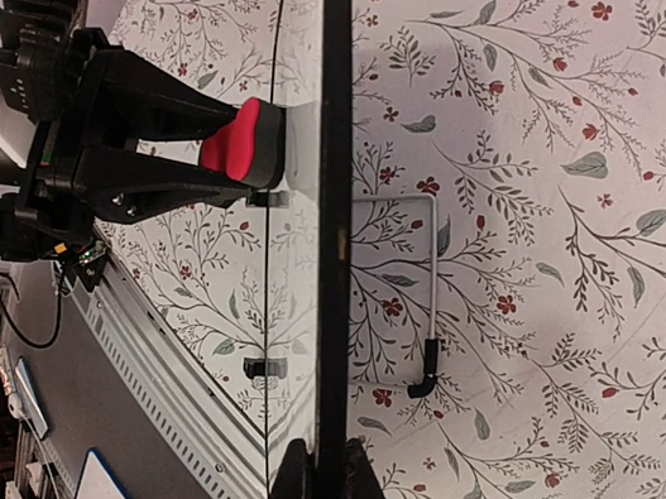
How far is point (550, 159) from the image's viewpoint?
275 millimetres

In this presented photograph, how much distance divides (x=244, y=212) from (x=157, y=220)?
0.136m

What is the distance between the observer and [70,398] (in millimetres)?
588

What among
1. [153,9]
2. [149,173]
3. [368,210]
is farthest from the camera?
[153,9]

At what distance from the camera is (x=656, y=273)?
237 millimetres

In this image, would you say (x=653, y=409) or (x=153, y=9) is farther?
(x=153, y=9)

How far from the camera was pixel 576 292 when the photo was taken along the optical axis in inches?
10.45

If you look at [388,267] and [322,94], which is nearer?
[322,94]

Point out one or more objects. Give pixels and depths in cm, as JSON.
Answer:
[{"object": "whiteboard", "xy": [335, 186], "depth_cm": 7.5}]

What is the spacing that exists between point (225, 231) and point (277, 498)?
14.39 inches

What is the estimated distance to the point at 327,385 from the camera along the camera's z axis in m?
0.074

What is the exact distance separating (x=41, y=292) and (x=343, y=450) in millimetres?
761

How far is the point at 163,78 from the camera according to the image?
177 mm

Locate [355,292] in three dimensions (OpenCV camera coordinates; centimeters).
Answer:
(1.8, 3.5, 34.8)

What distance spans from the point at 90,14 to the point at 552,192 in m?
0.698

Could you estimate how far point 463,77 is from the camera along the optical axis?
1.000 ft

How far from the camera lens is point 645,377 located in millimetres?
238

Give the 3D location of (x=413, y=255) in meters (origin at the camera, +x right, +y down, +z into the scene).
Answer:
(0.061, 0.005, 0.324)
